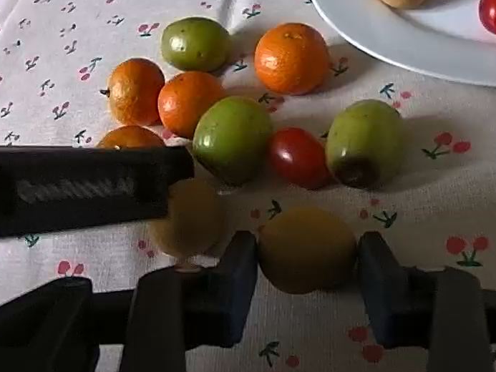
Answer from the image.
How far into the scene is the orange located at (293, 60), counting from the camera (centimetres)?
It's roughly 21.7 centimetres from the lens.
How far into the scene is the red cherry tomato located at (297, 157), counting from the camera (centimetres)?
It's roughly 18.9 centimetres from the lens.
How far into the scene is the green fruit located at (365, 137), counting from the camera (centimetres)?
It's roughly 17.5 centimetres from the lens.
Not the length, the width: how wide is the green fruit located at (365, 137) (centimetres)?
About 2.7 centimetres, judging by the image.
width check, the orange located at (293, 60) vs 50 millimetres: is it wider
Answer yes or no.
no
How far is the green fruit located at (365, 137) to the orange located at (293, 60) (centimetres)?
It's about 5.7 centimetres.
